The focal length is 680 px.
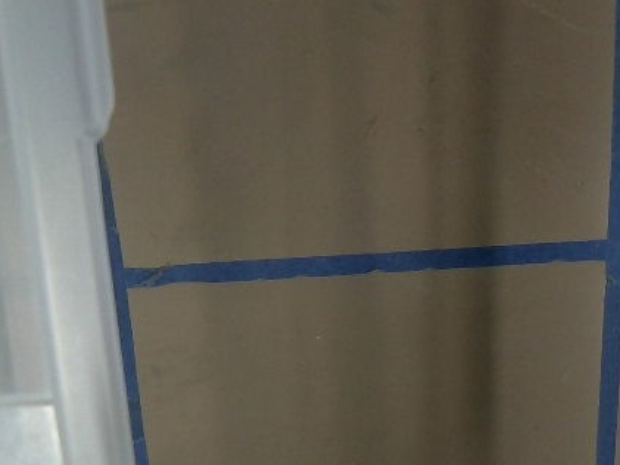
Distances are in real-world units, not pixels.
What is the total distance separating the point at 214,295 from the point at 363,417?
9.7 cm

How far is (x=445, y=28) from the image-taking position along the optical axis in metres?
0.299

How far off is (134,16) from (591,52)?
7.88 inches

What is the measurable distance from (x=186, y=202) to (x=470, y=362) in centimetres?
15.8

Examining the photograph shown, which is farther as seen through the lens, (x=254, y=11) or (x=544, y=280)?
(x=544, y=280)

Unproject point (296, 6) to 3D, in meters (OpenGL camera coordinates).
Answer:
(-0.006, 0.097, -0.297)

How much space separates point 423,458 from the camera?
0.347 metres

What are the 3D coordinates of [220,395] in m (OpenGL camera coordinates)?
(-0.044, -0.080, -0.340)

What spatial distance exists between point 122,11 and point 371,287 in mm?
165

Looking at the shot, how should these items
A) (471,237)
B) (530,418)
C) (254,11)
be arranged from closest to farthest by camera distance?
(254,11) → (471,237) → (530,418)

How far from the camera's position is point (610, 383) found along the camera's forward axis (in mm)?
337

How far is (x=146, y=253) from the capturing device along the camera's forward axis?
1.061 ft

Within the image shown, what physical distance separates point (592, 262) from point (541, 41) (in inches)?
4.20

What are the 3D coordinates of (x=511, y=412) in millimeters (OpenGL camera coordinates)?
(102, -91, -341)

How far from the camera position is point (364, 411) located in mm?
341

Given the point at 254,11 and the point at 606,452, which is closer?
the point at 254,11

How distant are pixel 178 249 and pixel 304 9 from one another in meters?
0.122

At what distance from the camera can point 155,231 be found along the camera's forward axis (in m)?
0.321

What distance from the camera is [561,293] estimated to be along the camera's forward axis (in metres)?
0.326

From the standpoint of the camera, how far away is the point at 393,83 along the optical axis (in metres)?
0.304

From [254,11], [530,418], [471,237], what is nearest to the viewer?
[254,11]

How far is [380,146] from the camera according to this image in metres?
0.311

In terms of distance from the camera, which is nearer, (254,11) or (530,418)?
(254,11)
